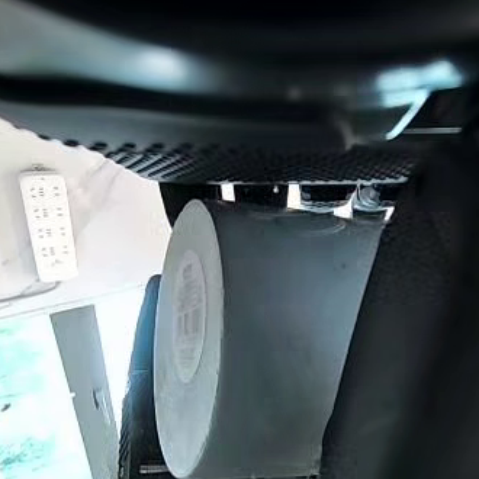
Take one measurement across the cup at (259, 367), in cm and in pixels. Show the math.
True size ≈ 5.2 cm
Edges: (249, 477), (275, 211)
Apparent size = sqrt((275 - 249)^2 + (477 - 211)^2) = 267 px
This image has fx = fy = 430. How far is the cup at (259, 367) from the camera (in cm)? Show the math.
Distance = focal length * true size / apparent size = 430 * 5.2 / 267 = 8.4 cm
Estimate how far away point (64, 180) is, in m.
0.790
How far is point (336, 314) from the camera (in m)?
0.084
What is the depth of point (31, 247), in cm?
84.0
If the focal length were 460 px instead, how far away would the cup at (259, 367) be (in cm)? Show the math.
Distance = focal length * true size / apparent size = 460 * 5.2 / 267 = 9.0 cm
